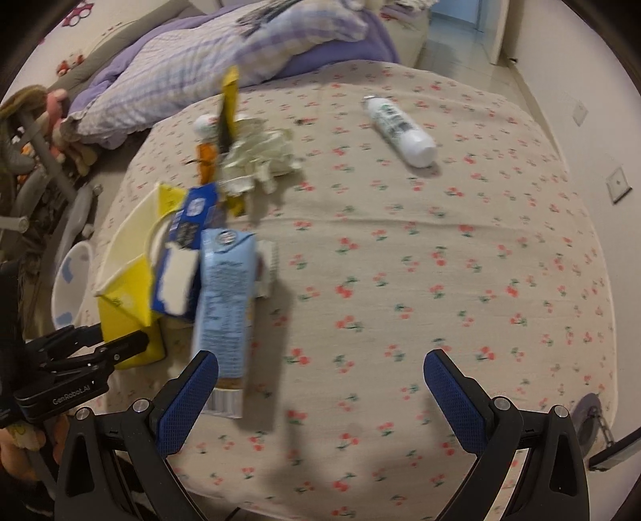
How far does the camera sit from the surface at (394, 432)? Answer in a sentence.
The distance between the lens and the surface at (394, 432) is 0.155m.
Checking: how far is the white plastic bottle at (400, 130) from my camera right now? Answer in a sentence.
The distance from the camera to the white plastic bottle at (400, 130) is 0.206m.
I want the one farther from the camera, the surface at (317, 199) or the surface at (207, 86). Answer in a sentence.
Of the two, the surface at (317, 199) and the surface at (207, 86), the farther is the surface at (207, 86).
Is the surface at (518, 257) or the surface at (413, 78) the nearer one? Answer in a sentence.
Of the surface at (518, 257) and the surface at (413, 78), nearest the camera position is the surface at (518, 257).
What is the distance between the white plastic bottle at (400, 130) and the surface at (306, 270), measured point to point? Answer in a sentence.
In the real scene, the white plastic bottle at (400, 130) and the surface at (306, 270) are separated by 0.170m, point to point.
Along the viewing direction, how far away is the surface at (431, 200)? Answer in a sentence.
In this image, the depth of the surface at (431, 200) is roughly 0.211m.
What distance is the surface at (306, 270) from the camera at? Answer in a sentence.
The z-distance from the camera to the surface at (306, 270) is 0.202m.
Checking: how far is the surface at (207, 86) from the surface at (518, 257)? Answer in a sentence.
Between the surface at (207, 86) and the surface at (518, 257), the distance is 0.582m.
